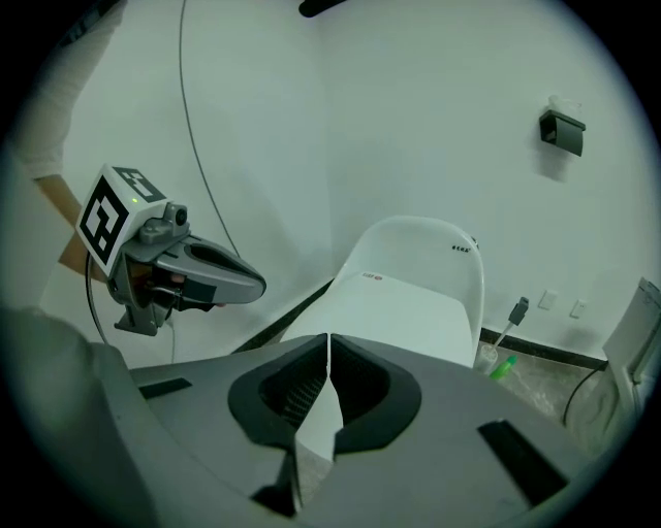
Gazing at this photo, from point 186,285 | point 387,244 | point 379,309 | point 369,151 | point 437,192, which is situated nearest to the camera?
point 186,285

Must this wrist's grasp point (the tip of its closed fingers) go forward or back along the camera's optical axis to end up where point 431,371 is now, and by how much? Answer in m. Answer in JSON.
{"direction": "back", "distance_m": 0.057}

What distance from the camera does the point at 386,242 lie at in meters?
0.47

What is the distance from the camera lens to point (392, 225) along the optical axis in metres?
0.46

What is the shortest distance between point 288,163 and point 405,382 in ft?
2.55

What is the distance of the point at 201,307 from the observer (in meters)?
0.12

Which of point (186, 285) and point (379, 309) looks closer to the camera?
point (186, 285)

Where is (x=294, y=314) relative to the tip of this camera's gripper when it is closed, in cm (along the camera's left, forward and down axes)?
(19.5, 73.8, 25.4)

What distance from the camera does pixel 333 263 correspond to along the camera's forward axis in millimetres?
1093

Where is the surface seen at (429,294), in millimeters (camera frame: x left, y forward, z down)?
(-254, 357, 89)

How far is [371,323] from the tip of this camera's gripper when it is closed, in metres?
0.23

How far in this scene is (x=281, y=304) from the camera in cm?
77.6

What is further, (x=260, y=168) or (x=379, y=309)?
(x=260, y=168)

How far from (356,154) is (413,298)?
2.452 feet

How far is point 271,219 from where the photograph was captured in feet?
2.05

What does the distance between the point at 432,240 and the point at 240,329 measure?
0.80 metres

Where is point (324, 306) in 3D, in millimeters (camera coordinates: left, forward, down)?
(13, 358, 111)

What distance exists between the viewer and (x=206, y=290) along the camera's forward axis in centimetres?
10.6

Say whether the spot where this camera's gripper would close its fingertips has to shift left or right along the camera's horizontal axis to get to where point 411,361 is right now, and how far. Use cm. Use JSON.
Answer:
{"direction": "right", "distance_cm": 4.5}

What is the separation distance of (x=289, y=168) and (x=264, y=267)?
460 mm

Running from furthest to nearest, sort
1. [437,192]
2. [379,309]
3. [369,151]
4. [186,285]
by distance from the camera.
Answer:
[369,151] → [437,192] → [379,309] → [186,285]

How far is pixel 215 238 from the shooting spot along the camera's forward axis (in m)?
0.46

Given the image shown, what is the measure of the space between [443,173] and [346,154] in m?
0.50

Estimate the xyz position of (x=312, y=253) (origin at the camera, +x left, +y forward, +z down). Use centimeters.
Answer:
(10.5, 89.3, -4.1)

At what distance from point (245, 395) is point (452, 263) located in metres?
0.48

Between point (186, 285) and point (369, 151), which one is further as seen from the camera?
point (369, 151)

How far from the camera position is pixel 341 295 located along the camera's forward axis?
1.277ft
